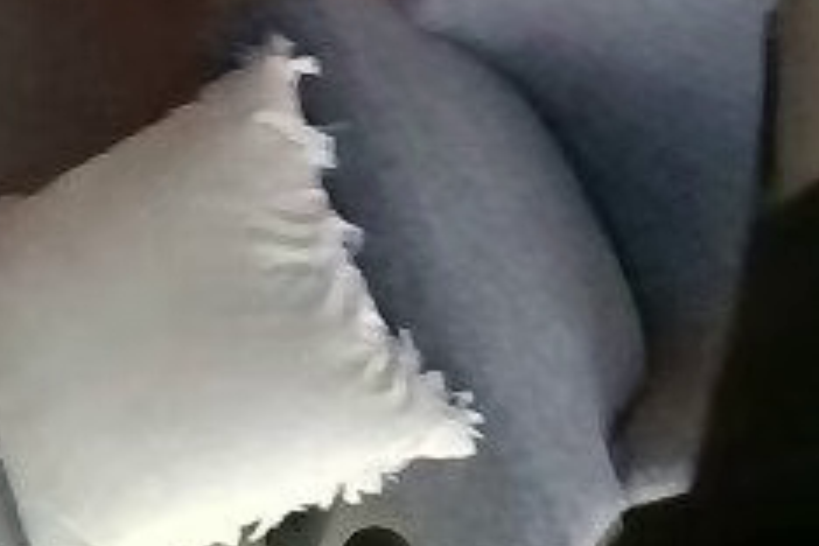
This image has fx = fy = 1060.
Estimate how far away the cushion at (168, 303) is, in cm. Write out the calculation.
Actual size ≈ 33.1 cm
Edge pixels: (99, 157), (271, 521)
Size in the image = √((271 − 99)² + (521 − 157)²) = 403 px
Depth = focal length × actual size ÷ size in the image = 1060 × 33.1 ÷ 403 = 87.1 cm
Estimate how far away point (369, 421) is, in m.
0.82
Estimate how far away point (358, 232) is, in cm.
91.0
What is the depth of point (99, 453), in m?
0.84
